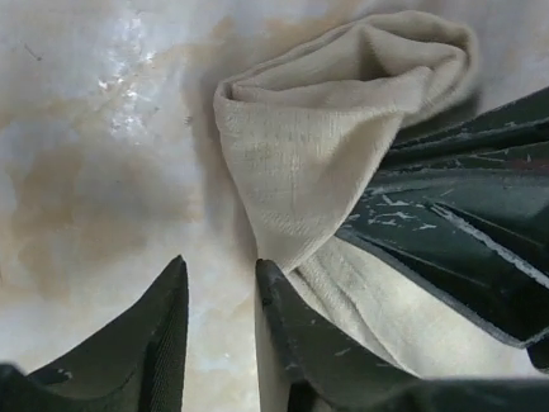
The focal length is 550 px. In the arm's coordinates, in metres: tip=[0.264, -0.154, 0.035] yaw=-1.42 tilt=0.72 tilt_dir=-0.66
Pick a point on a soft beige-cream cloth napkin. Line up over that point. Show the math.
Soft beige-cream cloth napkin: pixel (312, 113)
Spot straight below the gripper: (184, 244)
Offset right in the image: about 0.028 m
Offset up in the image: about 0.041 m
Image right, in the arm's axes = (cos(yaw), sin(yaw)) = (cos(-1.42), sin(-1.42)) = (0.150, -0.989)
Image up, in the arm's axes = (-sin(yaw), cos(yaw)) = (0.989, 0.150)
Move = offset right * image right + offset up * image up = 0.028 * (0.150, -0.989) + 0.041 * (0.989, 0.150) = (0.045, -0.022) m
Goal = tip + move = (0.264, -0.154) + (0.045, -0.022) = (0.309, -0.176) m
Length of the move = sqrt(0.045^2 + (-0.022)^2) = 0.050 m
Already lined up (within 0.02 m)? 0.050 >= 0.02, so no
